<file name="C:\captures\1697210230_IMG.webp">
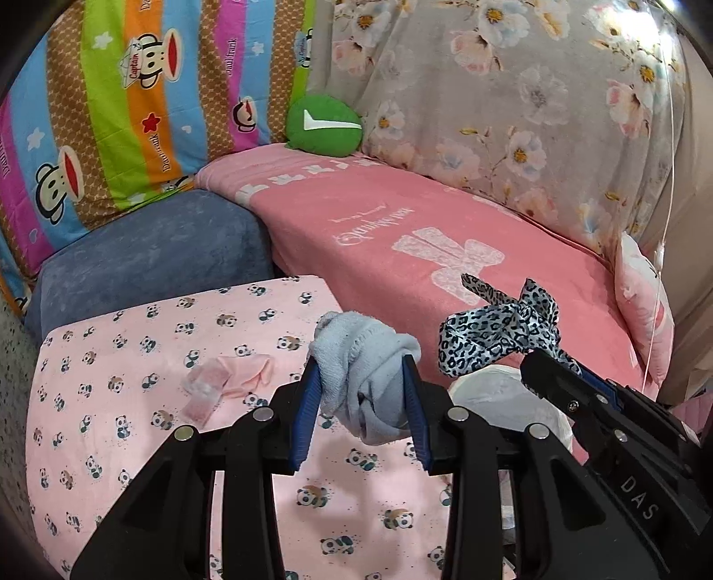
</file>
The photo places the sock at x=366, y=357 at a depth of 10.5 cm.
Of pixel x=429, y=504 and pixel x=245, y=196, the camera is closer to pixel x=429, y=504.
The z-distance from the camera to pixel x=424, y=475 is 27.5 cm.
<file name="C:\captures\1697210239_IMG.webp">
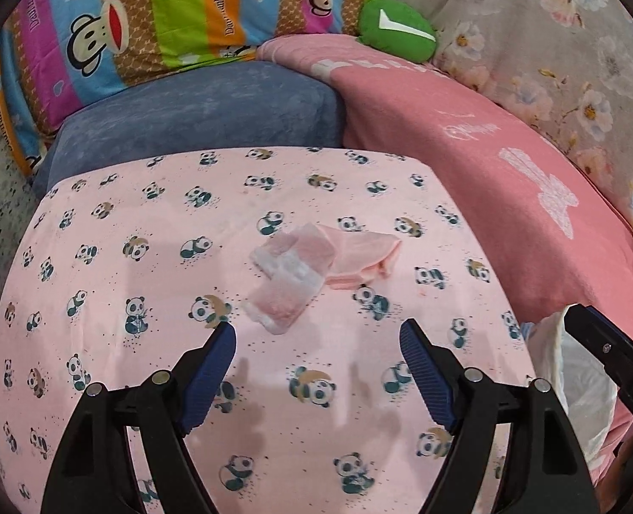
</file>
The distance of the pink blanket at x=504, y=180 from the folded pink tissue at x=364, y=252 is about 30.8 cm.
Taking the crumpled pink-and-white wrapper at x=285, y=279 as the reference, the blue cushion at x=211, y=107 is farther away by 23.6 cm.
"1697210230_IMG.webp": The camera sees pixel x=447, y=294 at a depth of 48.2 cm.
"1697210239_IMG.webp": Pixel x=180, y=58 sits 52.8 cm from the camera.
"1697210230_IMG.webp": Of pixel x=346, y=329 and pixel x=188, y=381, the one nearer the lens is pixel x=346, y=329.
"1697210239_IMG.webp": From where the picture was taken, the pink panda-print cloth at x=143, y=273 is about 20.9 cm away.
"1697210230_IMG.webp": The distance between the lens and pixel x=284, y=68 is 81.0 cm.
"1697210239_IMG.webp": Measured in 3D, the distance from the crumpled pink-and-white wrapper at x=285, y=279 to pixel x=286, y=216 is 8.9 cm.
